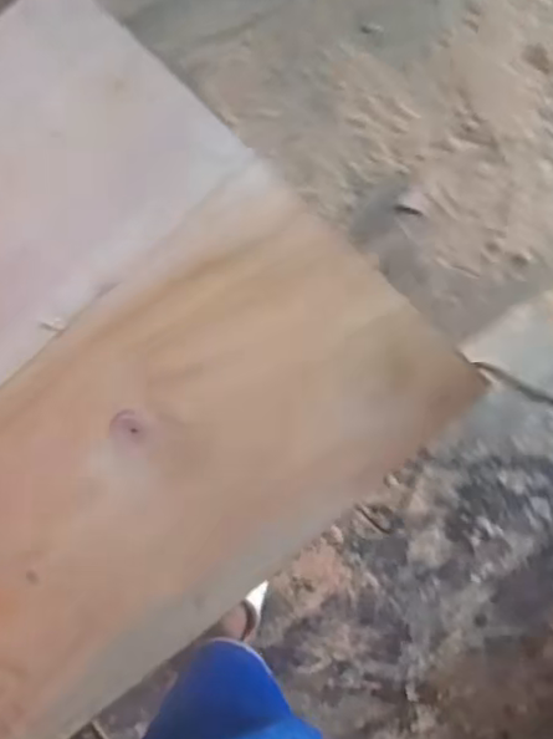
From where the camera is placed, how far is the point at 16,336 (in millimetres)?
543

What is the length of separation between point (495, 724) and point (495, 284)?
1113 millimetres

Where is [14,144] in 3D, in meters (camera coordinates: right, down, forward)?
(-0.194, -0.161, 0.537)

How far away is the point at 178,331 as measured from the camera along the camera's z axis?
1.826 ft

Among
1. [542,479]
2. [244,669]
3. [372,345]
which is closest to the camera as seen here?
[372,345]

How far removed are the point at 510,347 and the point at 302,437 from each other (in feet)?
3.09

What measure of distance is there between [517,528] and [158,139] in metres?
1.16

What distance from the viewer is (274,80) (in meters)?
0.60

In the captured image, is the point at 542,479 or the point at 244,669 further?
the point at 542,479

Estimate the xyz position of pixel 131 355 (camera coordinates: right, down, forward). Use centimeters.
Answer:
(-11.2, -0.9, 54.8)

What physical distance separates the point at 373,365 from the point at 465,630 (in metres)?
1.03

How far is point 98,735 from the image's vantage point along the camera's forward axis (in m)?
1.32

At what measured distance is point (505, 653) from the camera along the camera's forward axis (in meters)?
1.43

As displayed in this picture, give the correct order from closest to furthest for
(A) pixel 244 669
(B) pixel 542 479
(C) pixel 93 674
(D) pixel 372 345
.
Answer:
(C) pixel 93 674 → (D) pixel 372 345 → (A) pixel 244 669 → (B) pixel 542 479

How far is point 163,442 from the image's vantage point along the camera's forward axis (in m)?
0.55

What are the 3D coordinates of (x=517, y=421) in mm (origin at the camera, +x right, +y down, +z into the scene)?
(426, 111, 1467)

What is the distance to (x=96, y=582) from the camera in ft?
1.72

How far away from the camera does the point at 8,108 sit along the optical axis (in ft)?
1.76

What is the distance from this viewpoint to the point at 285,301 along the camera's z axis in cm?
56.9

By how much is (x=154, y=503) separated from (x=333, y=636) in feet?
3.18

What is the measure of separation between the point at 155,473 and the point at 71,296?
0.15 metres

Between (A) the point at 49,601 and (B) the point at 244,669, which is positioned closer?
(A) the point at 49,601

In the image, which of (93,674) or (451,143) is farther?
(451,143)
